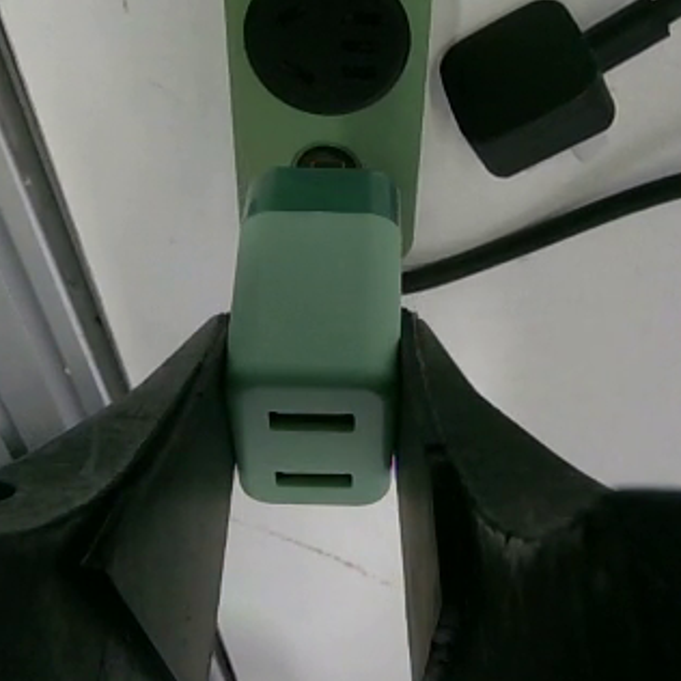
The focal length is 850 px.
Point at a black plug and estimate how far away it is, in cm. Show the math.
Location: (529, 93)
Endpoints: (458, 122), (662, 20)
Size in the image = √((662 − 458)² + (122 − 20)²) = 228 px
Physical size ≈ 5.2 cm
Distance = focal length × physical size ÷ size in the image = 850 × 5.2 ÷ 228 = 19.4 cm
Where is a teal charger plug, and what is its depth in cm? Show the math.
Location: (317, 283)
Endpoints: (309, 502), (319, 170)
Size in the image = √((319 − 309)² + (502 − 170)²) = 332 px
Physical size ≈ 5.5 cm
Distance = focal length × physical size ÷ size in the image = 850 × 5.5 ÷ 332 = 14.1 cm
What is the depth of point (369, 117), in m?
0.201
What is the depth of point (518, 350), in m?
0.289
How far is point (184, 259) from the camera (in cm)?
26.9
